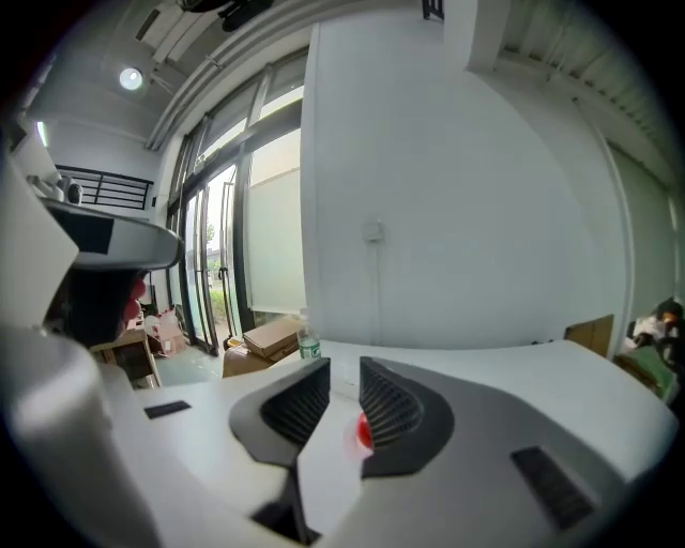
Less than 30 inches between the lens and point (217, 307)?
No.
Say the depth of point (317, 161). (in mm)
770 millimetres.
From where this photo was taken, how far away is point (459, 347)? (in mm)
591 millimetres.
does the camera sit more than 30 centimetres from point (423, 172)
Yes.
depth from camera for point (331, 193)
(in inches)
29.8 inches.
